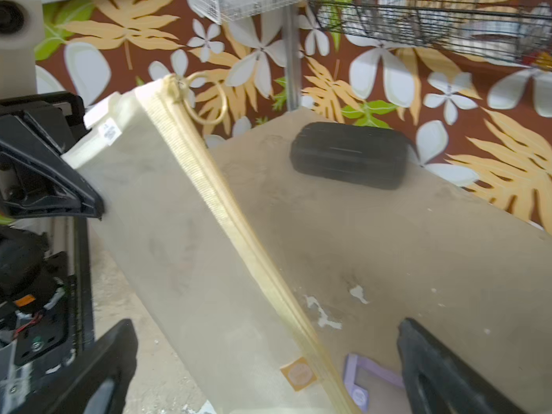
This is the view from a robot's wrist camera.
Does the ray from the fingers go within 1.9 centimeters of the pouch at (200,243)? No
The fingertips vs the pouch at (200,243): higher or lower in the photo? Lower
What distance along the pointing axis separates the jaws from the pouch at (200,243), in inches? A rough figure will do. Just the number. 2
